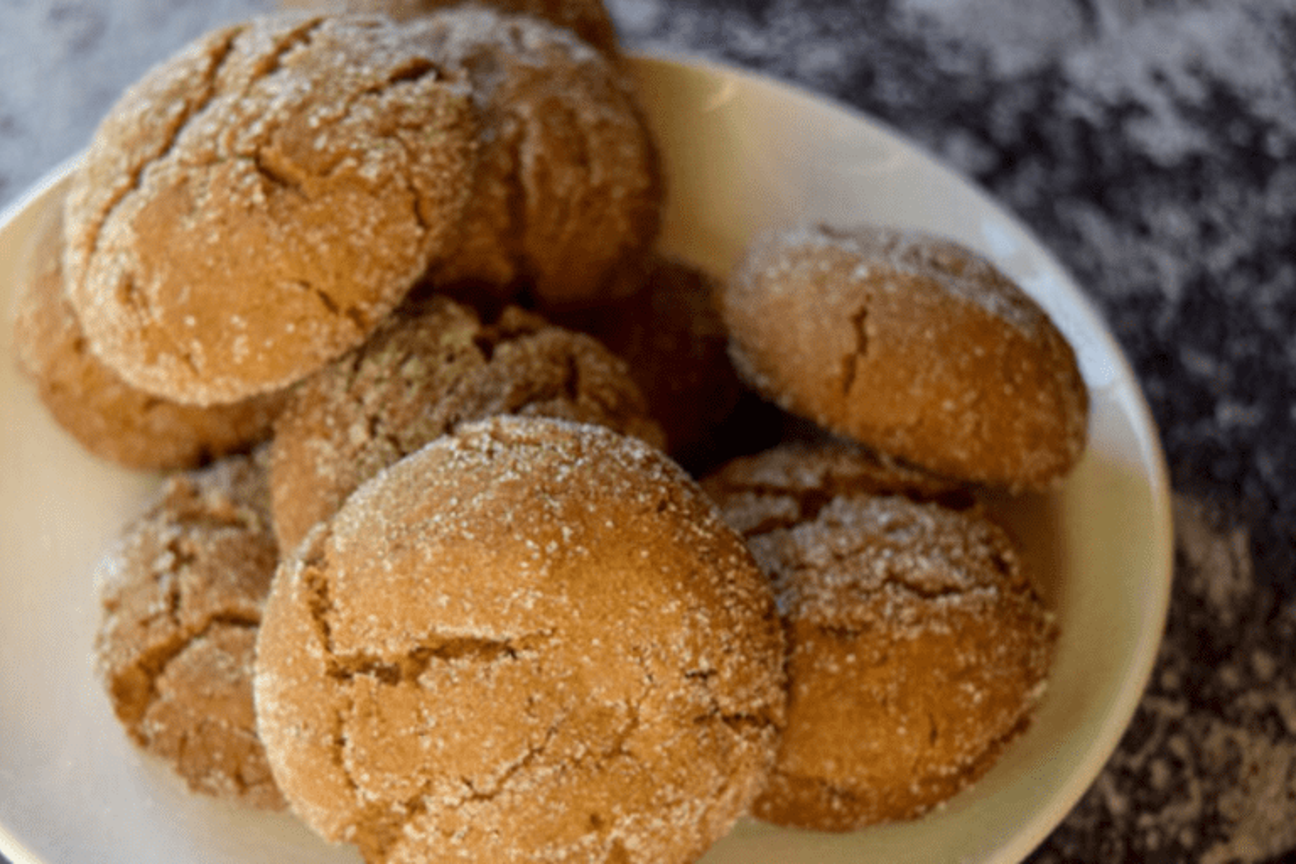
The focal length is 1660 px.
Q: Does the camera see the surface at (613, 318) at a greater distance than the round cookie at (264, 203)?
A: yes
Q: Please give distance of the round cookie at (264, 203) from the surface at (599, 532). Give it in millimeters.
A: Around 67 mm, point to point.
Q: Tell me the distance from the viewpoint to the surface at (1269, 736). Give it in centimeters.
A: I'd estimate 29.0 cm.
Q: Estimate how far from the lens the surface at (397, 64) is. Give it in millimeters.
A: Its depth is about 244 mm.
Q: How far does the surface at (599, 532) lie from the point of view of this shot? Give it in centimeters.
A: I'd estimate 21.1 cm.
